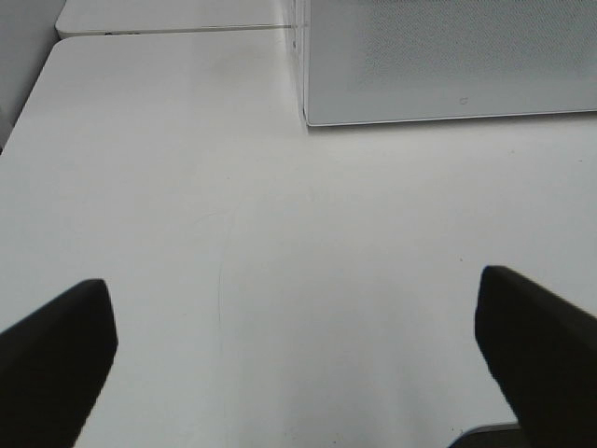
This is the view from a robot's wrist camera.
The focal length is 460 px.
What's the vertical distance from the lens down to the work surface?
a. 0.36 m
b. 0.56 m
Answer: a.
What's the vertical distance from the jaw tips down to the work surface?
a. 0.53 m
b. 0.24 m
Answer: b.
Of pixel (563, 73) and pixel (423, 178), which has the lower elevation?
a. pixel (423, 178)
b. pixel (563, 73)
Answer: a.
